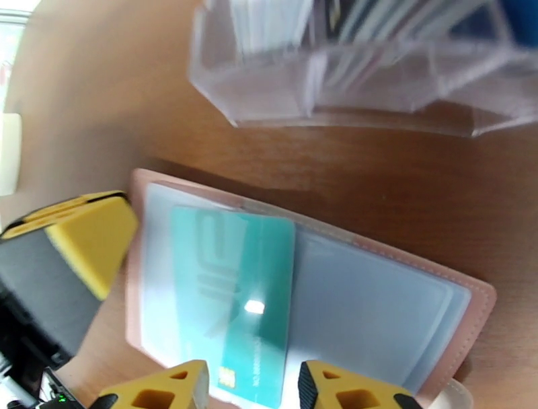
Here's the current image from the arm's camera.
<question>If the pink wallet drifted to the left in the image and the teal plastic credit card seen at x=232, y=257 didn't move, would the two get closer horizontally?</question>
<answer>Yes.</answer>
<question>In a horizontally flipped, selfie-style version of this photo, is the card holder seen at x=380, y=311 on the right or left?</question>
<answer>Left.</answer>
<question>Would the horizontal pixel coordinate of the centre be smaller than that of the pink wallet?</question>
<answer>Yes.</answer>
